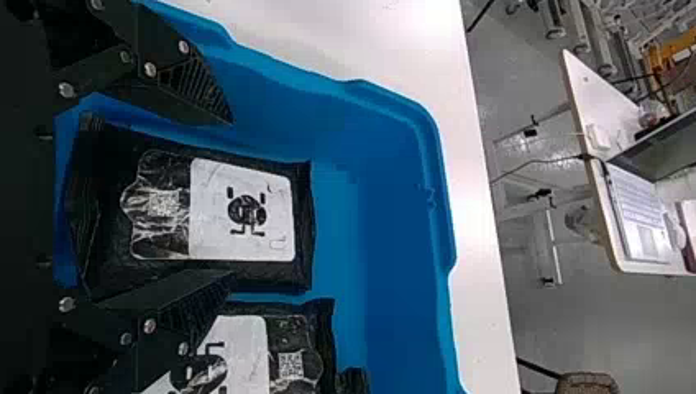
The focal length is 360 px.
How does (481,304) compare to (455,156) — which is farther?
(455,156)

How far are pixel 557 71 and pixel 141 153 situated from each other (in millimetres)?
3407

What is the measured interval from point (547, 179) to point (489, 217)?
86.87 inches

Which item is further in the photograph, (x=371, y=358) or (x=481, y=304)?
(x=481, y=304)

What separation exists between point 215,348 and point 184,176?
0.304 ft

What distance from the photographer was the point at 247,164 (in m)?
0.221

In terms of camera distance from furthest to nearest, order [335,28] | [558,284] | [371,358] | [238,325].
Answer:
1. [558,284]
2. [335,28]
3. [371,358]
4. [238,325]

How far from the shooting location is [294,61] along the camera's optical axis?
30.8 cm

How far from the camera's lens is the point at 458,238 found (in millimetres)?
381

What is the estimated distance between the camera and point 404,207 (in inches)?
10.56

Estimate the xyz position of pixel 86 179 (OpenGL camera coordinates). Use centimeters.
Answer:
(-12.7, 0.7, -16.8)

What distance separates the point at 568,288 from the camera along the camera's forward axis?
2.126 m

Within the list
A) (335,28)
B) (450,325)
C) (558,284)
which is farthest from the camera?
(558,284)

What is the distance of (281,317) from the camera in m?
0.205

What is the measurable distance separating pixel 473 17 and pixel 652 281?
9.067ft

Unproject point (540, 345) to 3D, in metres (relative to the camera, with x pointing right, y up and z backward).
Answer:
(0.947, -0.761, -1.789)

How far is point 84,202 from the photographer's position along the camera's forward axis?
16.5cm

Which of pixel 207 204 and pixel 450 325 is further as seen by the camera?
pixel 450 325

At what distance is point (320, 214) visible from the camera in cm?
27.8

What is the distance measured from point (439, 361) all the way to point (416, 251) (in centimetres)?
7.3

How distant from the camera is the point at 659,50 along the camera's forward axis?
4.812 metres

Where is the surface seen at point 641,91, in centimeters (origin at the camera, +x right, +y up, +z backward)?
(334.9, 121.7, -411.8)

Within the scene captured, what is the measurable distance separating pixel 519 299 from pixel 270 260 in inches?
73.06
